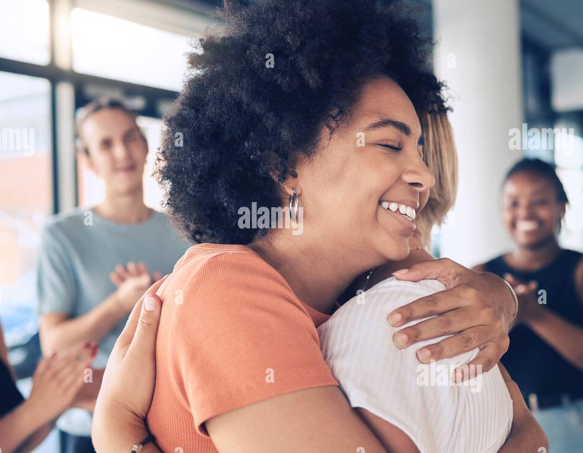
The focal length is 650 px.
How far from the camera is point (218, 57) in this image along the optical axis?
1.09m

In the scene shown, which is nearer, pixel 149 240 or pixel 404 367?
pixel 404 367

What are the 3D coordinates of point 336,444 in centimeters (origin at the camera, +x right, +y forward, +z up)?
(5, 71, -24)

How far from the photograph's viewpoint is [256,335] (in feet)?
2.43

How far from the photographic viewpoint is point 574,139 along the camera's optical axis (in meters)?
10.2

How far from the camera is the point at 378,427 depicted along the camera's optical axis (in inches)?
29.6

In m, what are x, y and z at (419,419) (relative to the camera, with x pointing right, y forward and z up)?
(0.15, 0.75, -0.22)

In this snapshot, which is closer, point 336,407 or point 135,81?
point 336,407

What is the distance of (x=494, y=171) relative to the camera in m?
4.77

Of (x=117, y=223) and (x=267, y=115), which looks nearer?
(x=267, y=115)

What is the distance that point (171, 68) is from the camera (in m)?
4.07

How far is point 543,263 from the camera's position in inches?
96.5

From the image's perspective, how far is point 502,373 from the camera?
1.06 metres

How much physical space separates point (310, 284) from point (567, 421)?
163 centimetres

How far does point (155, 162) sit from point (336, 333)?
1.95ft

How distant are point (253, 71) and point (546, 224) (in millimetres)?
1739

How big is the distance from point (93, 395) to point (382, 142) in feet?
4.31

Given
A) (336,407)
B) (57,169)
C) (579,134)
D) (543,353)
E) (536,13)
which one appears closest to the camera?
(336,407)

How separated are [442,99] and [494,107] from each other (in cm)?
372

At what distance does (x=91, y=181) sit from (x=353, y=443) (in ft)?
10.3

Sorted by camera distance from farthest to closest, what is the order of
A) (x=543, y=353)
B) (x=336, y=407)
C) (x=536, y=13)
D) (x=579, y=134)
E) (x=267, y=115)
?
(x=579, y=134)
(x=536, y=13)
(x=543, y=353)
(x=267, y=115)
(x=336, y=407)

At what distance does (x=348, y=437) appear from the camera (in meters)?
0.71

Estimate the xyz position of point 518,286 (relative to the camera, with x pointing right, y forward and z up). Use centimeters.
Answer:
(75, 220, -20)
